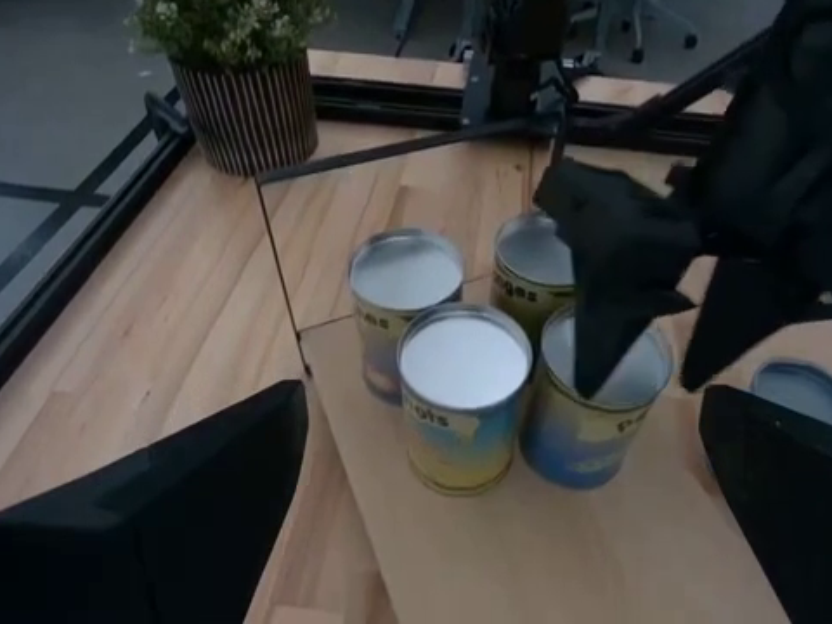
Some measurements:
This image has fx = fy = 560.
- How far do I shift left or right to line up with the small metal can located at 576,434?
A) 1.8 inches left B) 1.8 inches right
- B)
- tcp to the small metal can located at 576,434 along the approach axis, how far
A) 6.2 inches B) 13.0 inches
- A)
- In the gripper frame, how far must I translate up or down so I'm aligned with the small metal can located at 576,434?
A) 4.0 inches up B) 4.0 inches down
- B)
